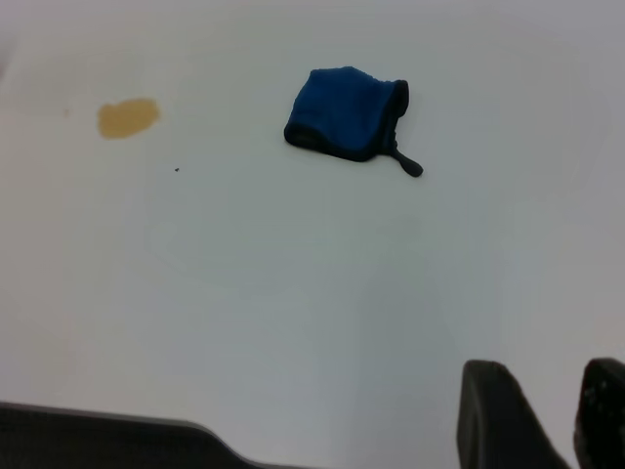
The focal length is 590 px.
[INFO] camera range to the rag at pixel (x=348, y=111): 24.6 inches
[INFO] the spot at pixel (x=406, y=277) observed depth: 20.8 inches
[INFO] the spot at pixel (x=553, y=100) z distance from camera: 25.6 inches
